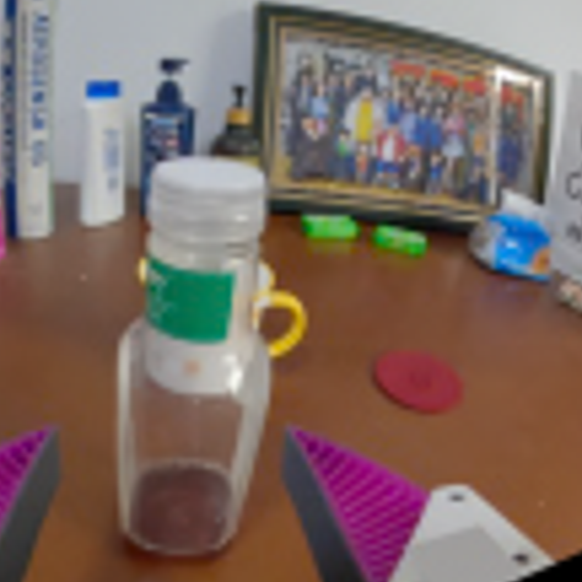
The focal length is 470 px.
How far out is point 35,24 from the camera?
0.416 metres

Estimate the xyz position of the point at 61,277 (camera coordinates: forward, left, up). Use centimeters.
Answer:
(46.8, 24.6, 1.3)

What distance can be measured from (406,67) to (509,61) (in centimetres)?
22.1

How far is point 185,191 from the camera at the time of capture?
0.141 m

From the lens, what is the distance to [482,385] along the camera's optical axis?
0.418 meters

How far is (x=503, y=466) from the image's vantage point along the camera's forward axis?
0.324 m

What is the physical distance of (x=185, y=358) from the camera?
0.542 feet

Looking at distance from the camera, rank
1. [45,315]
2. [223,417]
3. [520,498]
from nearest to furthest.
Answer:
[223,417] → [520,498] → [45,315]

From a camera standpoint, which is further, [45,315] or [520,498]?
[45,315]

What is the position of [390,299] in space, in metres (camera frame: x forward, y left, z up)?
(0.550, -0.119, -0.011)

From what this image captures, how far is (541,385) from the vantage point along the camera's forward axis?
42.9 centimetres

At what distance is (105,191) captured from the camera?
1.969ft

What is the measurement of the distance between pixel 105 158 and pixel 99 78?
0.235 metres

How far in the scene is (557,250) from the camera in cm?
74.5

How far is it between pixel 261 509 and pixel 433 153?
0.688m

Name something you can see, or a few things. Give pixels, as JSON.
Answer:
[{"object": "clear plastic bottle", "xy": [191, 385]}]

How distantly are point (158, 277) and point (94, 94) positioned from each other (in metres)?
0.499

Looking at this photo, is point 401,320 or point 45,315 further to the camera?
point 401,320
